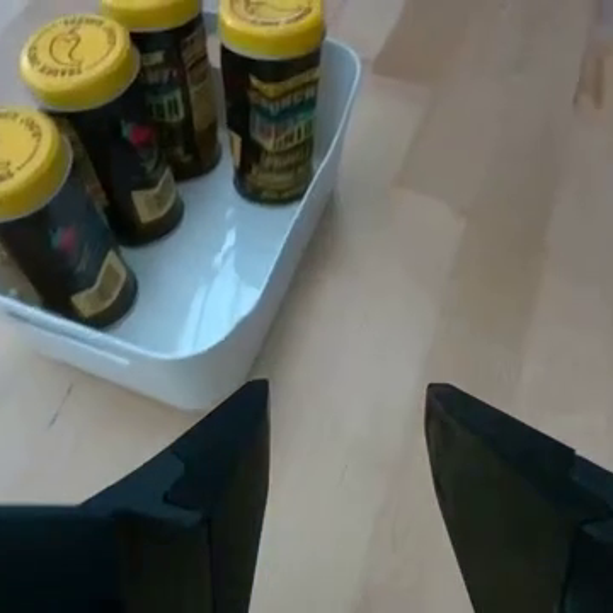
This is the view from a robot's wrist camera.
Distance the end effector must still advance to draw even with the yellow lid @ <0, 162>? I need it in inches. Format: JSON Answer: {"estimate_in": 4.3}
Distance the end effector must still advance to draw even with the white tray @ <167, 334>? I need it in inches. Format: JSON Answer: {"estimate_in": 6.6}
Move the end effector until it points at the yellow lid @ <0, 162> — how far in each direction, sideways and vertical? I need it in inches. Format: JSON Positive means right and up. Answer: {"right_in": -4.5, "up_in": 1.5}
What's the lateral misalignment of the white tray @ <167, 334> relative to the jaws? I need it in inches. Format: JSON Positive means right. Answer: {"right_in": -2.8}
